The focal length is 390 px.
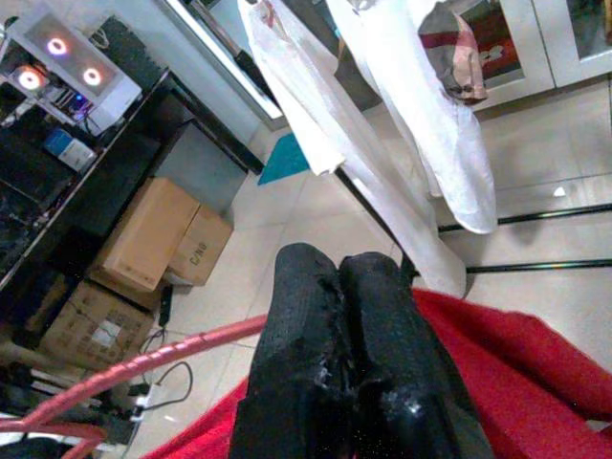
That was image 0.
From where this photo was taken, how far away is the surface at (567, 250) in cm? 85.2 cm
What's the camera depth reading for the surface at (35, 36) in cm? 128.1 cm
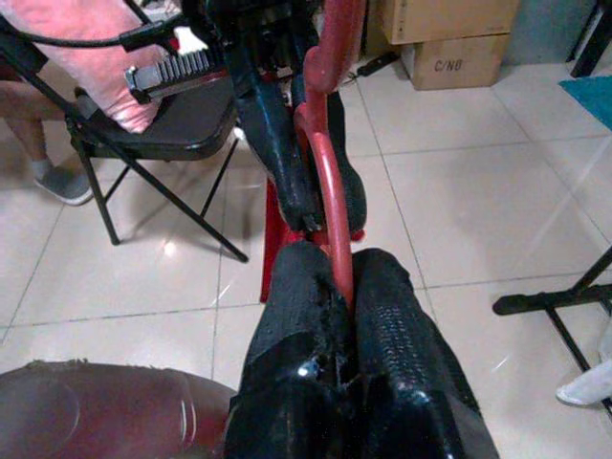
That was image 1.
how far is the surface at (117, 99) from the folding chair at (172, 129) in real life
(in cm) 12.2 cm
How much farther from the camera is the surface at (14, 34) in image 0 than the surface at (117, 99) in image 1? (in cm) 45.3 cm
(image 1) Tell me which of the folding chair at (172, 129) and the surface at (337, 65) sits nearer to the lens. the surface at (337, 65)
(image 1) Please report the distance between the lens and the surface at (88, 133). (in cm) 81.0 cm
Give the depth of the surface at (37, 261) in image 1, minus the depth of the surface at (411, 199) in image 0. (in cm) 42.6 cm
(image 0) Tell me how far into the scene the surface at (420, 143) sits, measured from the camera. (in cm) 68.6 cm
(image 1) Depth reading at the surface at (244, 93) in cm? 14.9 cm
